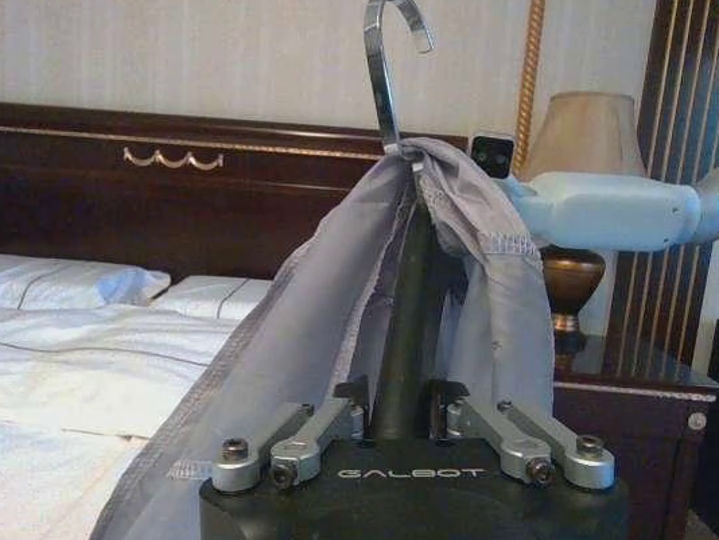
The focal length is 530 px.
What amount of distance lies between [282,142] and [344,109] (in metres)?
0.237

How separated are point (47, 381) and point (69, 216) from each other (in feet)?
3.788

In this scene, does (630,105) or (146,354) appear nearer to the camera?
(146,354)

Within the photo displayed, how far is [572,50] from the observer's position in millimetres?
1722

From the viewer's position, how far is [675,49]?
66.01 inches

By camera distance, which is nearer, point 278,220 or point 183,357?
point 183,357

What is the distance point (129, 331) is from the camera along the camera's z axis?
3.487 ft

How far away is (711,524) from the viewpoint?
1716 mm

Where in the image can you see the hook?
[377, 59]

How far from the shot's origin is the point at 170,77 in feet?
5.934

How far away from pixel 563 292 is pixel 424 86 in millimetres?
808

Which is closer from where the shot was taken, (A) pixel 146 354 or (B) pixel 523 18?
(A) pixel 146 354

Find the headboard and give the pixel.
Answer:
[94,198]

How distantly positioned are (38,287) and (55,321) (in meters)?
0.514

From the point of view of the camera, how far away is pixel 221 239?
182.0 centimetres

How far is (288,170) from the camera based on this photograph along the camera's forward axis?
1778mm

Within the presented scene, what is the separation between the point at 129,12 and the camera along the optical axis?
70.35 inches

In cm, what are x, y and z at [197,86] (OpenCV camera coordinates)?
(-55.2, -62.4, 180.8)

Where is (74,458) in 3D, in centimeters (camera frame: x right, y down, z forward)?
(-38.1, 25.2, 70.8)
